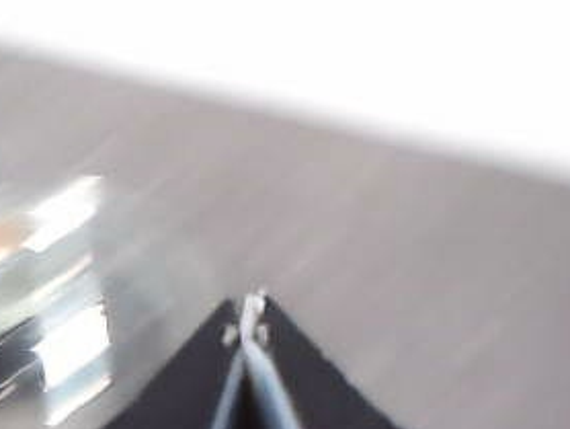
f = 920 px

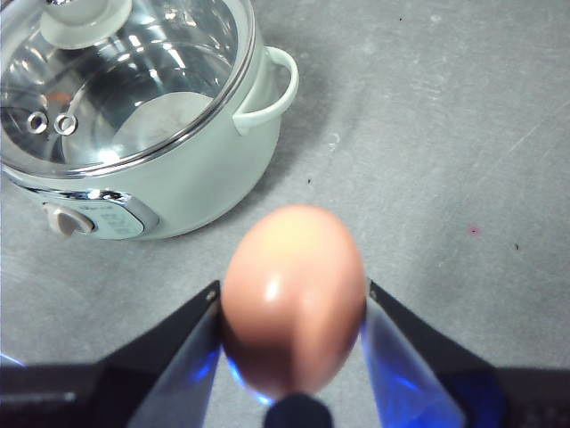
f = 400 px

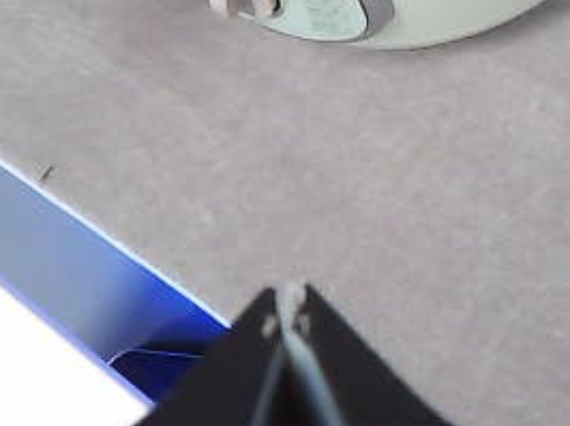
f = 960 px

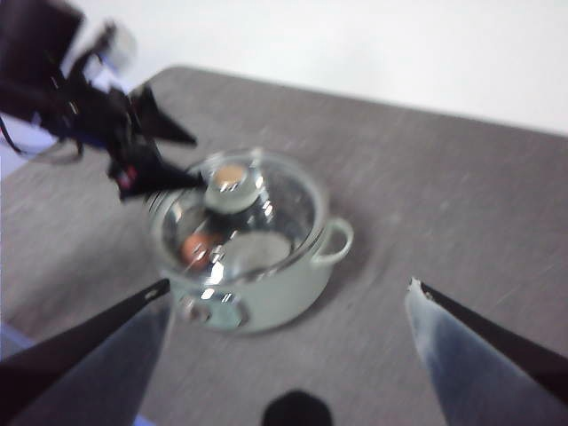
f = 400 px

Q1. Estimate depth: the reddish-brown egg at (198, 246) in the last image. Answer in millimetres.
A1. 572 mm

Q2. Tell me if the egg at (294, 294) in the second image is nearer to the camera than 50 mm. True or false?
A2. False

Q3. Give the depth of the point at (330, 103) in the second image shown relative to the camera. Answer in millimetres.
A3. 442 mm

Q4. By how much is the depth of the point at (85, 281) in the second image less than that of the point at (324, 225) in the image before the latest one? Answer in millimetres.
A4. 71 mm

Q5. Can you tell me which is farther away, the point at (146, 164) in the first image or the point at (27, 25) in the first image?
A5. The point at (27, 25) in the first image

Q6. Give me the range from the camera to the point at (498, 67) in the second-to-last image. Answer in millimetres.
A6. 457 mm

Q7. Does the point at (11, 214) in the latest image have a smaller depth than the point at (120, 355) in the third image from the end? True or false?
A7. False

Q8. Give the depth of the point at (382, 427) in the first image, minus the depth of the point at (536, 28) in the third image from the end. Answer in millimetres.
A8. -354 mm

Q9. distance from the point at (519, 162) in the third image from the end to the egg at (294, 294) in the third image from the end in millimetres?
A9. 365 mm

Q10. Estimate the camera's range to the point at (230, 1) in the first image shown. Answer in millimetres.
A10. 952 mm

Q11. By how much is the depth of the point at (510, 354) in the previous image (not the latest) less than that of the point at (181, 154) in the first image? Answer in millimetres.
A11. 444 mm

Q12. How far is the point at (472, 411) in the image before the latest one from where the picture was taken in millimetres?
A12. 426 mm

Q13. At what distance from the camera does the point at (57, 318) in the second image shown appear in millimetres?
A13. 376 mm

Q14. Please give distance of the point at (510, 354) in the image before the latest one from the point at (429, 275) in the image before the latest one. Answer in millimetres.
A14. 49 mm

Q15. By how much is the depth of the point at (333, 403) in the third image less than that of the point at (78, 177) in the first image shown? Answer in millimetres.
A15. 742 mm

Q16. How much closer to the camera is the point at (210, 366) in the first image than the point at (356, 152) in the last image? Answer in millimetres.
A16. 678 mm

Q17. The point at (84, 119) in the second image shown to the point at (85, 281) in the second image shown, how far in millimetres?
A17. 161 mm

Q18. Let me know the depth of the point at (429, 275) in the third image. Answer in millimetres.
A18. 443 mm

